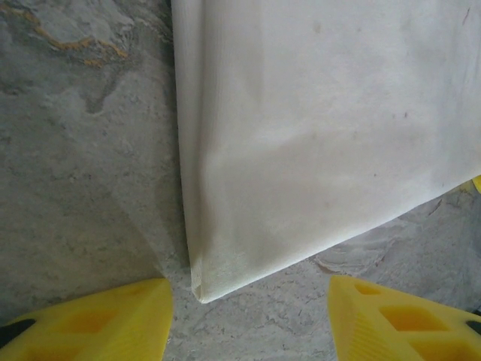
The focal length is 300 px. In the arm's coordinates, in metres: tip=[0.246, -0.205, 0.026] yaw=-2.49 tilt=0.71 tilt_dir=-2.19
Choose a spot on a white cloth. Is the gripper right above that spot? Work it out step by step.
White cloth: at (329, 113)
Where the gripper would land: (237, 284)
Offset right in the picture: about 0.046 m
Offset up in the picture: about 0.054 m
Picture right, in the arm's axes = (cos(yaw), sin(yaw)) = (cos(-2.49), sin(-2.49)) = (-0.795, -0.606)
Picture up, in the arm's axes = (-sin(yaw), cos(yaw)) = (0.606, -0.795)
Move = offset right * picture right + offset up * picture up = 0.046 * (-0.795, -0.606) + 0.054 * (0.606, -0.795) = (-0.004, -0.071) m
New position = tip + move = (0.246, -0.205) + (-0.004, -0.071) = (0.242, -0.276) m
Distance to move = sqrt((-0.004)^2 + (-0.071)^2) = 0.071 m
Lined up (within 0.02 m)? 0.071 >= 0.02, so no
